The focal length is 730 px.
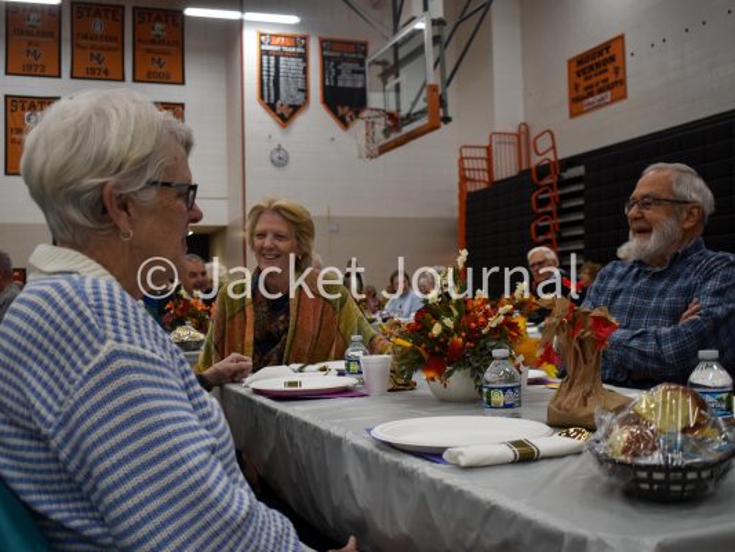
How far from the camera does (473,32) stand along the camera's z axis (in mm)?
10292

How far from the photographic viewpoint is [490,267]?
10.5m

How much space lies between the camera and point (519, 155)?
34.7 feet

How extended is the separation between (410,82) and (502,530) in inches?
316

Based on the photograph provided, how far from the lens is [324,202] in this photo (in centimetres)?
1090

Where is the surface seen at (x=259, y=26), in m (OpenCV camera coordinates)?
(-1.57, -3.63, 10.68)

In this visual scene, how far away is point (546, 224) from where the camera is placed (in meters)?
9.39

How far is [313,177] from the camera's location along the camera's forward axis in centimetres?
1086

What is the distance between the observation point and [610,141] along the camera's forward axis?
353 inches

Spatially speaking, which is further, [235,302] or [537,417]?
[235,302]

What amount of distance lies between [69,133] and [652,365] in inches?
72.4

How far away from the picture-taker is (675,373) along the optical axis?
224 centimetres

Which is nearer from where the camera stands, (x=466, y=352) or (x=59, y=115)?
(x=59, y=115)

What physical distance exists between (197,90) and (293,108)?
160 centimetres

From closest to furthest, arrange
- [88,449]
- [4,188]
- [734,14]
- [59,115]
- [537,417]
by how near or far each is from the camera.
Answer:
[88,449] → [59,115] → [537,417] → [734,14] → [4,188]

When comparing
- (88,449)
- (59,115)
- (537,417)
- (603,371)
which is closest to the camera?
(88,449)

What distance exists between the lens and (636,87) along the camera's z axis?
8602 millimetres

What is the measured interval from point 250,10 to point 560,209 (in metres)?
5.29

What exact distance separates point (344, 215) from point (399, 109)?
2.57m

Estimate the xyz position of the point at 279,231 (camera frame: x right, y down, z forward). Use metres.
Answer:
(-0.35, -0.18, 2.91)

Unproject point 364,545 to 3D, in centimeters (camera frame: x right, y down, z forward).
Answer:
(-1, 51, 138)

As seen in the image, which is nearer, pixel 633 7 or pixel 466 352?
pixel 466 352

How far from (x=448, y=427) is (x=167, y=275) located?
0.62 metres
